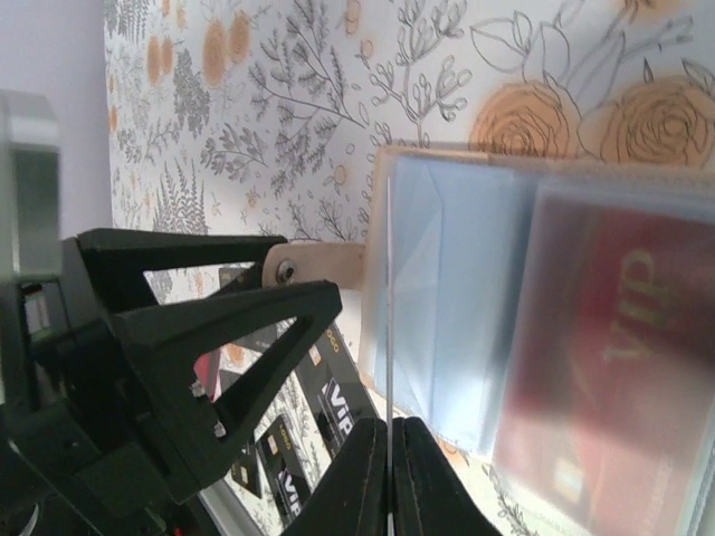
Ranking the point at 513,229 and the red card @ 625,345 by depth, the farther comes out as the point at 513,229.
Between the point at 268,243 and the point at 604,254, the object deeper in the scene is the point at 268,243.
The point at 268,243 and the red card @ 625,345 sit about fourteen centimetres from each other.
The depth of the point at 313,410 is twenty-six centimetres.
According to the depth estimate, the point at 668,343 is eleven centimetres from the camera.
